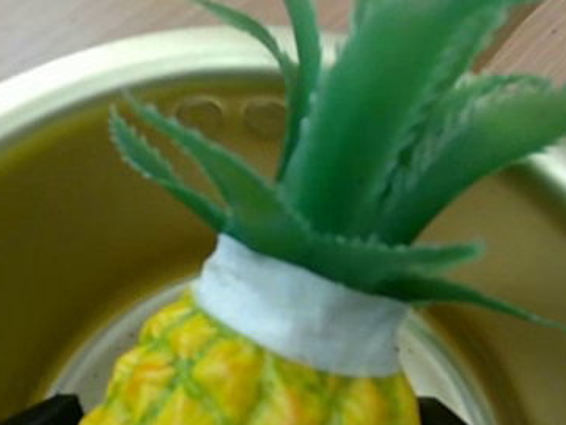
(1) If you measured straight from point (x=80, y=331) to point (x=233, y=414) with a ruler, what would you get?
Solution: about 0.091 m
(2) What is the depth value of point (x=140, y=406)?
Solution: about 0.082 m
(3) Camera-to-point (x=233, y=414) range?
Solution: about 0.077 m
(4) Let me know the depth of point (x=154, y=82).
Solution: about 0.127 m
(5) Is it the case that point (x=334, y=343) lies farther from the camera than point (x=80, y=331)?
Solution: no
